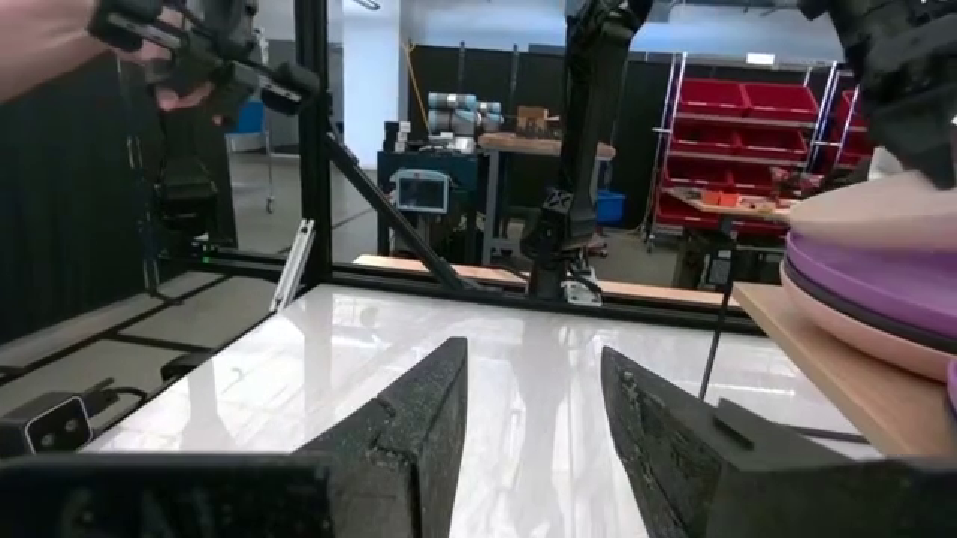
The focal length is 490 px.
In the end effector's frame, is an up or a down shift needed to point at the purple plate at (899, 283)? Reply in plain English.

In the end effector's frame, pointing straight at the purple plate at (899, 283) requires the gripper to move down.

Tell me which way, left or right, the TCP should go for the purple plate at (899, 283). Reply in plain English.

With the gripper as reference, the purple plate at (899, 283) sits to the right.

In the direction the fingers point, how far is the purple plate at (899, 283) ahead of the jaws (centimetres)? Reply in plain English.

Projected onto the approach axis, the distance from the fingertips to the purple plate at (899, 283) comes to 16.2 centimetres.

